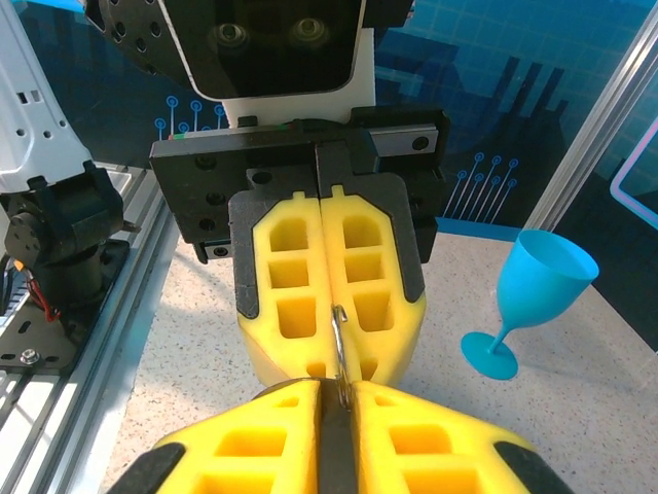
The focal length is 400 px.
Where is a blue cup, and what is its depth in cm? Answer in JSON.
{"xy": [529, 298], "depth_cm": 41.1}
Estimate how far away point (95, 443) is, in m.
0.33
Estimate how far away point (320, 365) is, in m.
0.10
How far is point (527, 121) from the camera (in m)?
0.71
